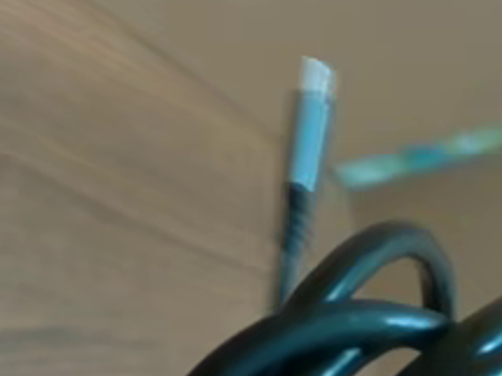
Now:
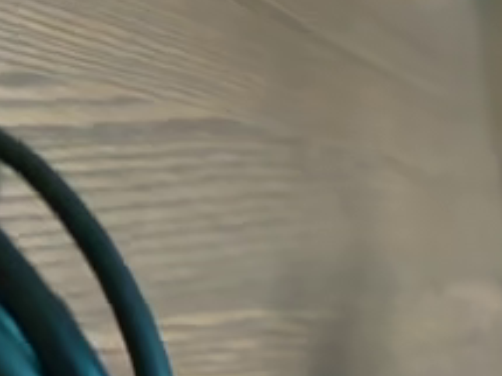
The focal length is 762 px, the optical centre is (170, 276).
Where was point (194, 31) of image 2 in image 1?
[33, 240]
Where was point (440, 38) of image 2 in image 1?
[311, 236]
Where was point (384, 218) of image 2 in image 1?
out of view
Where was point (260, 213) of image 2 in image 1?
out of view
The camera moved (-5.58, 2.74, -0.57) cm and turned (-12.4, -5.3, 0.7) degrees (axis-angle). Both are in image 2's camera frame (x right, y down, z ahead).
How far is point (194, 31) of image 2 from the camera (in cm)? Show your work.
Same point in image 1: (33, 240)
Lens distortion: small
Without the rotation = (33, 240) rotated by (12.4, 5.3, -0.7) degrees = (100, 73)
Disparity in x = 100 - 194 = -94 px
Pixels from centre = 100 - 170 = -70 px
Depth = (focal length · move right - pixels from centre · move ahead) / disparity = (762 · (-5.58) - (-70) · (-0.57)) / (-94) = (-4251.96 - 39.9) / (-94) = -4291.86 / (-94) = 45.7 cm
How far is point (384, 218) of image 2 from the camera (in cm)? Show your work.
Same point in image 1: out of view, so can't triangulate
Depth by eye ≈ 64.7 cm
